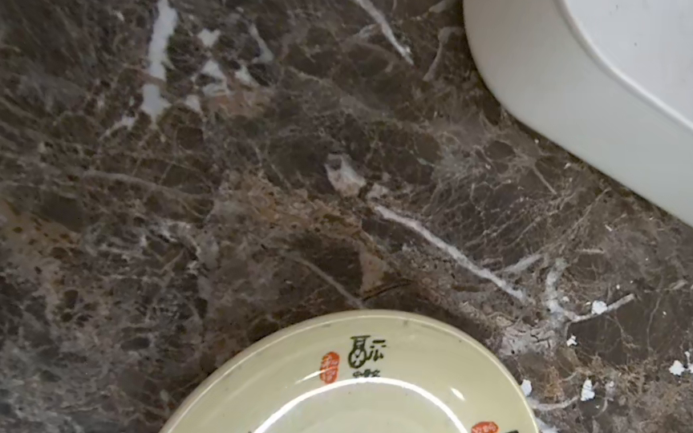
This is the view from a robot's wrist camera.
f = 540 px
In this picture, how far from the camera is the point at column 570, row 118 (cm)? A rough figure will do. roughly 21 cm
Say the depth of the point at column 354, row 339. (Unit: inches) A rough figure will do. roughly 7 in
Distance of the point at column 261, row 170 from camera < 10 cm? no
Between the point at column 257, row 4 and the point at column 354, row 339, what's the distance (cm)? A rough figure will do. roughly 12 cm
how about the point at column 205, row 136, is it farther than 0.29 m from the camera no
